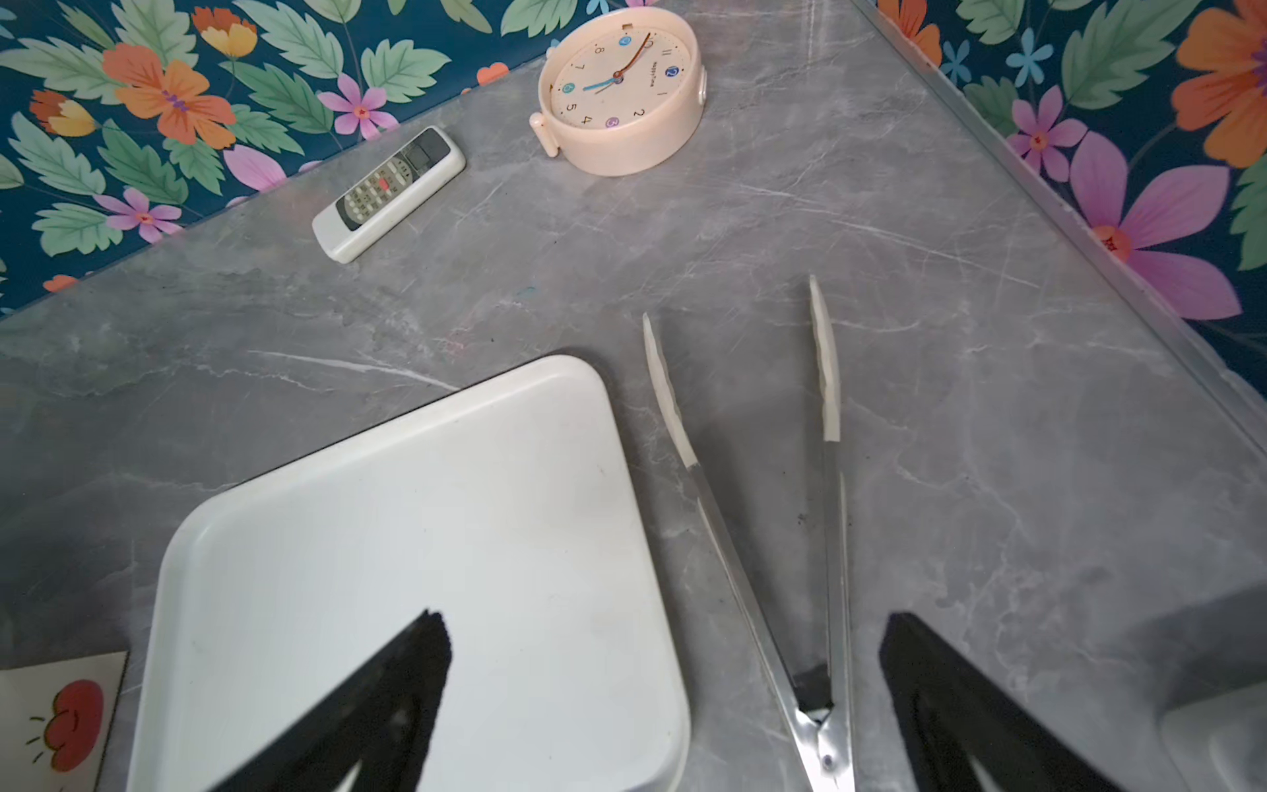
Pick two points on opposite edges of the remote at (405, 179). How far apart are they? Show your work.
Real span ≈ 13.4 cm
Opposite edges: (322, 247), (453, 142)
Span in pixels = sqrt((453 - 322)^2 + (247 - 142)^2) = 168 px
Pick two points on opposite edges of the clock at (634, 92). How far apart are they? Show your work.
Real span ≈ 12.9 cm
Opposite edges: (542, 71), (702, 109)
Span in pixels = sqrt((702 - 542)^2 + (109 - 71)^2) = 164 px
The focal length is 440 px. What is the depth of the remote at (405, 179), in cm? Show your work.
Distance = focal length * real span / span in pixels = 440 * 13.4 / 168 = 35.1 cm
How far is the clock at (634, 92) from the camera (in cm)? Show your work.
Distance = focal length * real span / span in pixels = 440 * 12.9 / 164 = 34.6 cm
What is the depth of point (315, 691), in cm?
24.6
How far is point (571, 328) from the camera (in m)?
0.301
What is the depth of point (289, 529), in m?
0.286
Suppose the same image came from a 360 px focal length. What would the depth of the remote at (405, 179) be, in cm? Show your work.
Distance = focal length * real span / span in pixels = 360 * 13.4 / 168 = 28.7 cm
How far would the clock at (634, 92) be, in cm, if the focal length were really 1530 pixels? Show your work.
Distance = focal length * real span / span in pixels = 1530 * 12.9 / 164 = 120.3 cm
